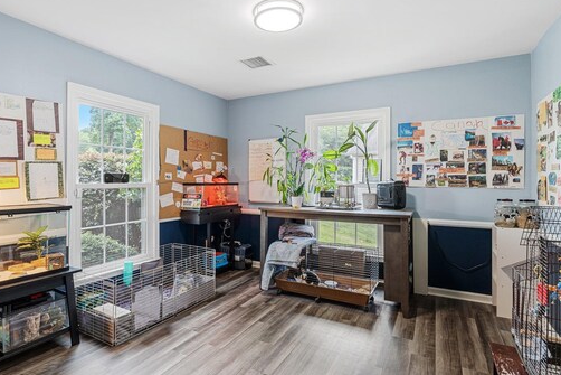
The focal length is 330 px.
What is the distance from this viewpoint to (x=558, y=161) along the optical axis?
8.78 feet

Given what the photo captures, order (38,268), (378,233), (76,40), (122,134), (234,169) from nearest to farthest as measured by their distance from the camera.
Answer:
(38,268), (76,40), (122,134), (378,233), (234,169)

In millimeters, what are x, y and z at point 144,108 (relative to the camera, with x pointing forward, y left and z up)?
(3449, 1496, 869)

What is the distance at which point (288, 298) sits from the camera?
3.46m

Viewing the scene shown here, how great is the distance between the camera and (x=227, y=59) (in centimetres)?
331

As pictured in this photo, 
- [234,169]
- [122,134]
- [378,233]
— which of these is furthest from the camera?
[234,169]

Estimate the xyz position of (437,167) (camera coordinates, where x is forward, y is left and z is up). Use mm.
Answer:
(3676, -1664, 216)

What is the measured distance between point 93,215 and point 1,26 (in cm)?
167

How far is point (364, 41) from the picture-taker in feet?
9.81

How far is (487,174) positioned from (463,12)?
1.68 m

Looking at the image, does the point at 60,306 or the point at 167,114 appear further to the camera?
the point at 167,114

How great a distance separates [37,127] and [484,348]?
383cm

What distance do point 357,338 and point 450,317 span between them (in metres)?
1.05

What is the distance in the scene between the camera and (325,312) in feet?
10.3

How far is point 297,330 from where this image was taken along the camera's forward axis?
2733 millimetres

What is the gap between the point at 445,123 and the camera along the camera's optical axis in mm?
3643

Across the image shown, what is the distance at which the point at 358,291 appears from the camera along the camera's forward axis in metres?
3.26

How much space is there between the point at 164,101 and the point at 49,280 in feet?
7.55

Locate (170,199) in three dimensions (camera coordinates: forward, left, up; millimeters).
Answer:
(3819, 1335, -148)

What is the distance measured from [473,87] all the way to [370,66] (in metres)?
1.05

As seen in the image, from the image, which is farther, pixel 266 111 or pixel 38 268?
pixel 266 111

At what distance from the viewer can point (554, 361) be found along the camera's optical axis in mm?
1588

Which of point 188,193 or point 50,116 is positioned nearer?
point 50,116
